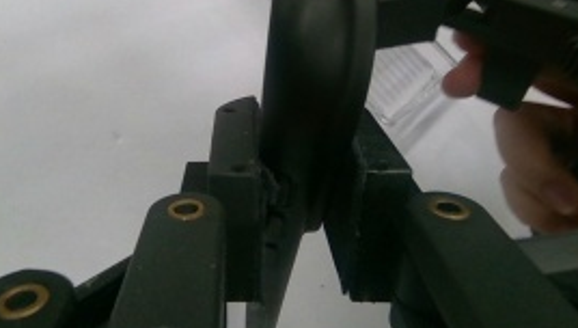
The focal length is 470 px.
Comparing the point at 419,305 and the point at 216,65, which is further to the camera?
the point at 216,65

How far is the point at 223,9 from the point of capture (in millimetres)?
319

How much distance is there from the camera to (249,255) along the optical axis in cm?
8.0

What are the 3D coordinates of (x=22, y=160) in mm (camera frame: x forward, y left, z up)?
(215, 130, 1)

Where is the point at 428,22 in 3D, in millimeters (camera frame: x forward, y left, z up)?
(177, -51, 53)

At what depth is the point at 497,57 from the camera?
7.07 inches

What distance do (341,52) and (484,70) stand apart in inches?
5.04

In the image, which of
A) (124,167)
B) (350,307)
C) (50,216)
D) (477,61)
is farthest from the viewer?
(350,307)

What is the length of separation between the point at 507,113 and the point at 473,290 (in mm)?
162

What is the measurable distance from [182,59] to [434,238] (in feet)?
0.809

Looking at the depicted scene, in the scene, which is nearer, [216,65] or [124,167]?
[124,167]

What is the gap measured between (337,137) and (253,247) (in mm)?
24

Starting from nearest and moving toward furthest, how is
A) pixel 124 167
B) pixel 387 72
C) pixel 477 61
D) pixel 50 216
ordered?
pixel 477 61, pixel 50 216, pixel 124 167, pixel 387 72

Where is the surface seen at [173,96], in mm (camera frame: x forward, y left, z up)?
(271, 69, 40)

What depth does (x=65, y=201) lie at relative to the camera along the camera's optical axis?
218mm

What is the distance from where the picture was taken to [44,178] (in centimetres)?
21.7

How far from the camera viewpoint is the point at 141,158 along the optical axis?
246 millimetres

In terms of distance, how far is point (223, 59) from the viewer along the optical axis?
11.85 inches

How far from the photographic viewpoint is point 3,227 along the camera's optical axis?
201 millimetres

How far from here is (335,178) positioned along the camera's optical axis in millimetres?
90

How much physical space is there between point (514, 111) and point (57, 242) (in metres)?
0.206

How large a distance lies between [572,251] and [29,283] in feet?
0.304

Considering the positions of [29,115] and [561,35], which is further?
[29,115]
